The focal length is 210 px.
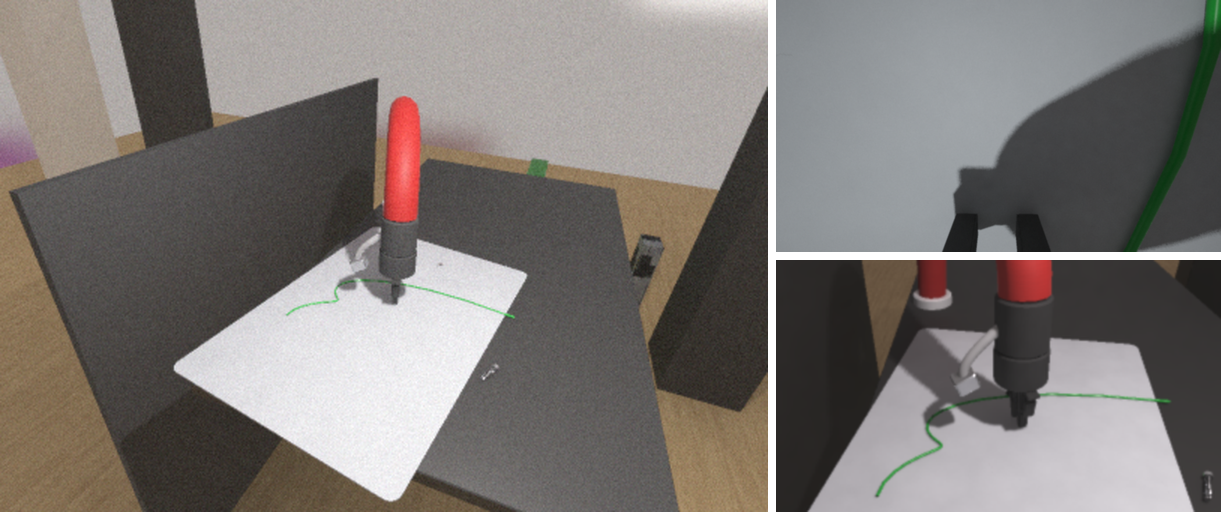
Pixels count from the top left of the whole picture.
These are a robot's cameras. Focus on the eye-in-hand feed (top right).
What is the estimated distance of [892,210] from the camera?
9.6 centimetres

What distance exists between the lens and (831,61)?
0.236ft

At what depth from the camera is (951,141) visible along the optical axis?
8.2 cm

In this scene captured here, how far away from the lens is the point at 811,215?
3.88 inches

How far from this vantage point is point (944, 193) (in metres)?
0.091

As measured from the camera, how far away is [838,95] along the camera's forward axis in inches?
3.01

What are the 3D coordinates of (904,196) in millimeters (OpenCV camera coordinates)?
(-41, 31, 92)

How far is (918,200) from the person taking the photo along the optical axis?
93 millimetres

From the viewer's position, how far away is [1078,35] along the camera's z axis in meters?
0.067

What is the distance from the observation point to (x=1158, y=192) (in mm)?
83
